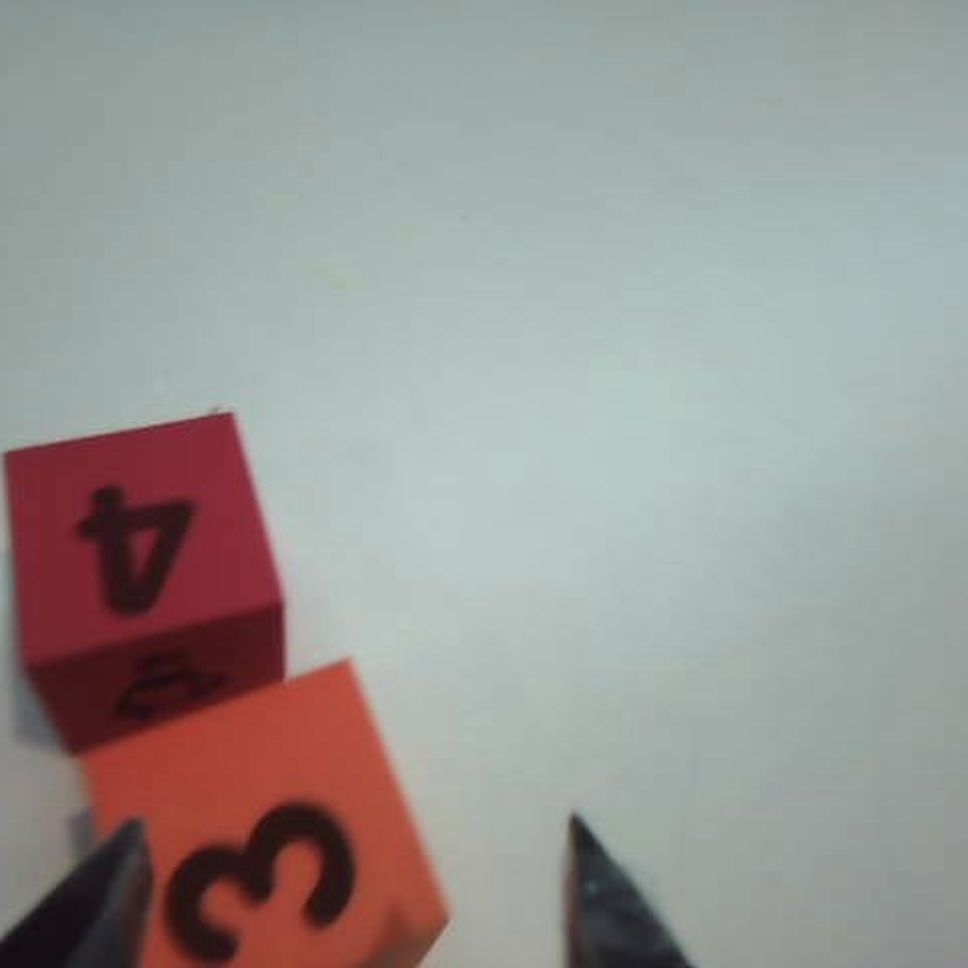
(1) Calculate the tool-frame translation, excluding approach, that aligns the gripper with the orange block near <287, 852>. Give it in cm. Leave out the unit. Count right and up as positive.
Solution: [-1.8, -5.2]
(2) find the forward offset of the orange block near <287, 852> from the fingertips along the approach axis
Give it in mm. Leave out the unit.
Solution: 42
